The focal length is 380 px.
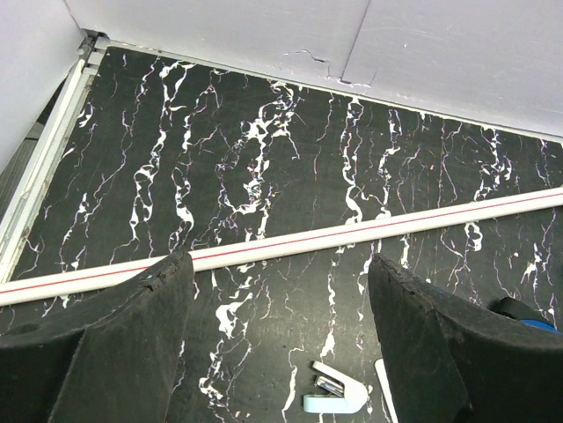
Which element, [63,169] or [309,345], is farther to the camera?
[63,169]

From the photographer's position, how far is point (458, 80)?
1.733ft

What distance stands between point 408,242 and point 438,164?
0.132 metres

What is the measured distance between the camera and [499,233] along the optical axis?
516 mm

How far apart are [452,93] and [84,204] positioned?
52.9 centimetres

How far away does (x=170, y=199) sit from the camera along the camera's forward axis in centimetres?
49.0

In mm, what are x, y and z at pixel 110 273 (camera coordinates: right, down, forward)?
(-195, 71, 434)

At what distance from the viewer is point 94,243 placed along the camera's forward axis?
46.3cm

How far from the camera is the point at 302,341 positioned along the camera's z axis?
17.58 inches

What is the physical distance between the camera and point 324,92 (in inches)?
22.36

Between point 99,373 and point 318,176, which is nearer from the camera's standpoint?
point 99,373

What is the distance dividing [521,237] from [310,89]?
1.197 feet

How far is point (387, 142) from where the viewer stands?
0.549m

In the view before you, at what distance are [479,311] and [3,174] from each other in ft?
1.984

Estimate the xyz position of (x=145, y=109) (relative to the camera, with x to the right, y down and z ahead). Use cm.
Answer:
(-18.9, -14.2, 53.1)

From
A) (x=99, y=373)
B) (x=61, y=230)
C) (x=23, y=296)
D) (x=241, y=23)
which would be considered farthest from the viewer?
(x=241, y=23)

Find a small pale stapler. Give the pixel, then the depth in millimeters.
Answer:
(332,397), 411 millimeters

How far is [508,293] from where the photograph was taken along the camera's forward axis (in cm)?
48.9
